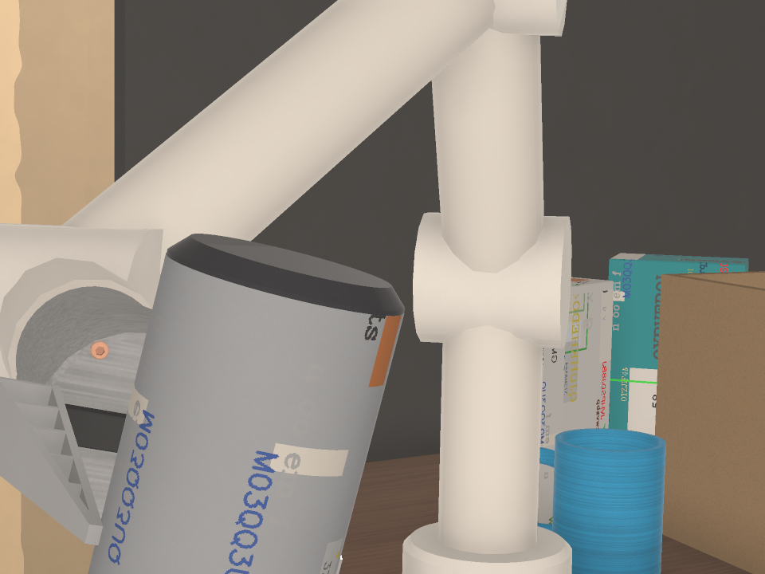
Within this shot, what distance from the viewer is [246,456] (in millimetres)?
288

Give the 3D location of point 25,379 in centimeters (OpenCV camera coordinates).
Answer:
(-10.6, 2.7, 42.3)

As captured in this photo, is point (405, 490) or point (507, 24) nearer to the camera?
point (507, 24)

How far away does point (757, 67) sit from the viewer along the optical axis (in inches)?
51.48

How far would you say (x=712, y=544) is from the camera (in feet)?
2.92

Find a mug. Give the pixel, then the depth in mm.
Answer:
(609, 499), 819 mm

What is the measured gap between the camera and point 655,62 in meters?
1.24

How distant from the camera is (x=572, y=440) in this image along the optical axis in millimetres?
871

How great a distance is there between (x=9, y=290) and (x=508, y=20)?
0.872ft

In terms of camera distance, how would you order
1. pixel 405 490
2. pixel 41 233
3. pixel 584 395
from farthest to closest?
pixel 405 490, pixel 584 395, pixel 41 233

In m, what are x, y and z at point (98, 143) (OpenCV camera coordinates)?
(-0.653, -0.329, 3.285)

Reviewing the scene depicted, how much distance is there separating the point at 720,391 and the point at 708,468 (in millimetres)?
51

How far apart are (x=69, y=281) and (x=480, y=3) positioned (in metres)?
0.25

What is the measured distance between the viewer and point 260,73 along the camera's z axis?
1.967ft

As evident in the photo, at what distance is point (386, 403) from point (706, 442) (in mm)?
309

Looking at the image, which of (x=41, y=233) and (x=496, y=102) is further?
(x=496, y=102)

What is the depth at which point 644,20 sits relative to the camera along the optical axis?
1230mm

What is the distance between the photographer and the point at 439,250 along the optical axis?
749 mm
